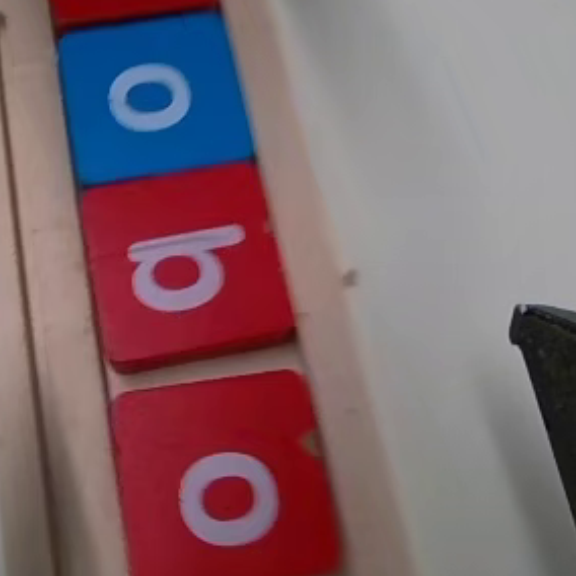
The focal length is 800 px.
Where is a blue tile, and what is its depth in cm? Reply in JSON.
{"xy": [151, 88], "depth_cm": 12.8}
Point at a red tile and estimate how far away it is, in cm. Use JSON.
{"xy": [224, 483], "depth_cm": 10.8}
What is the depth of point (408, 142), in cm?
14.2
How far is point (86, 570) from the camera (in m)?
0.108
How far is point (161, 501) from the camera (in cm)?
10.7
